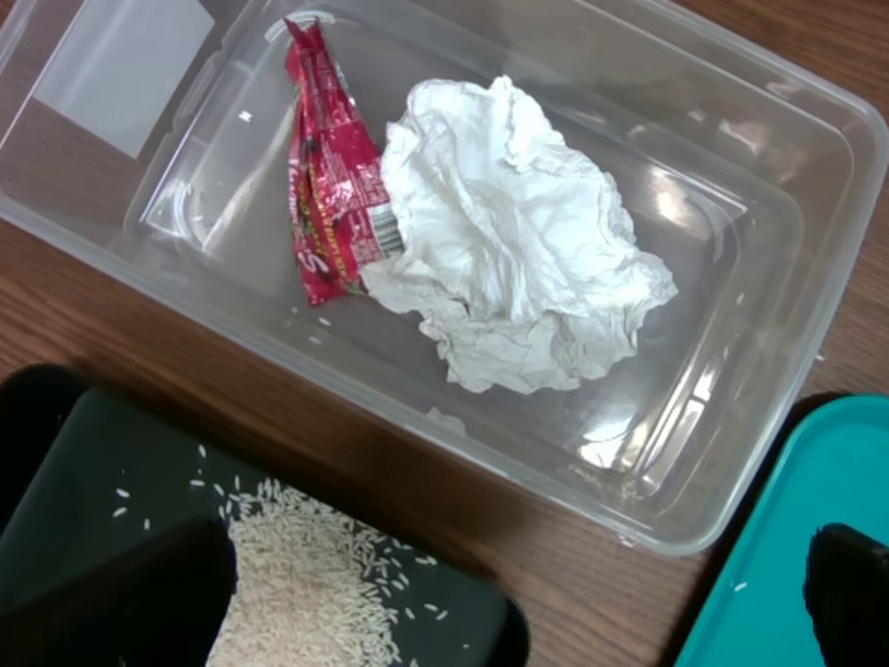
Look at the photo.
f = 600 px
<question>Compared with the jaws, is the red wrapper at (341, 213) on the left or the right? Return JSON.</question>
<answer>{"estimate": "left"}</answer>
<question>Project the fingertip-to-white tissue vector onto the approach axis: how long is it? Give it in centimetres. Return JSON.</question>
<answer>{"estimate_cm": 20.0}</answer>
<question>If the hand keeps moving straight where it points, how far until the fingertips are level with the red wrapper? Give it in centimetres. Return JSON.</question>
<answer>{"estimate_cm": 22.2}</answer>
